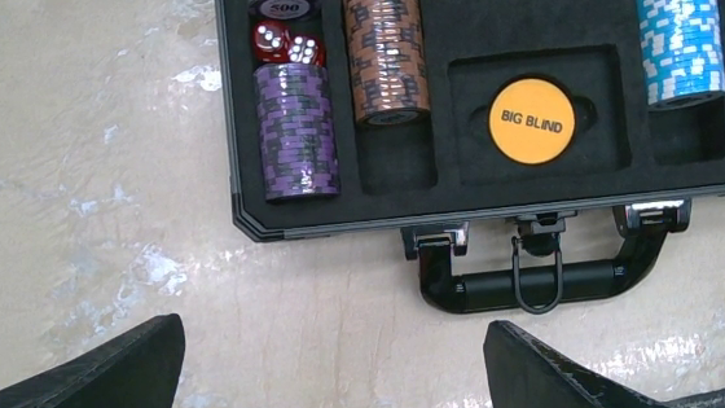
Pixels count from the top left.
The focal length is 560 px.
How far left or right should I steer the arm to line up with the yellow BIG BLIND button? 10.3 centimeters to the right
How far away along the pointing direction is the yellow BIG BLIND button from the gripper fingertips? about 18.2 centimeters
